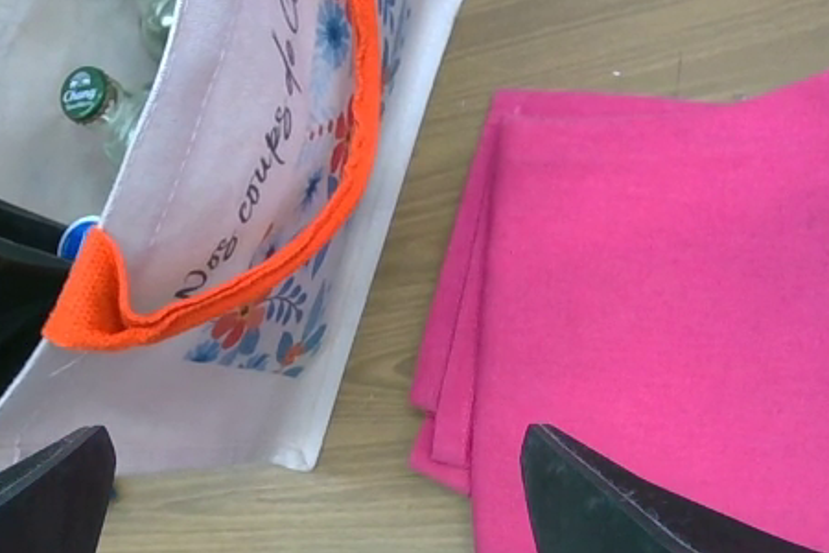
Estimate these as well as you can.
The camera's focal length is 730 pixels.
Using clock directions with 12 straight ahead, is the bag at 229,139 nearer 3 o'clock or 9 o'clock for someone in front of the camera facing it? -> 3 o'clock
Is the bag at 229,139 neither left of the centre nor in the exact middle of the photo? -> no
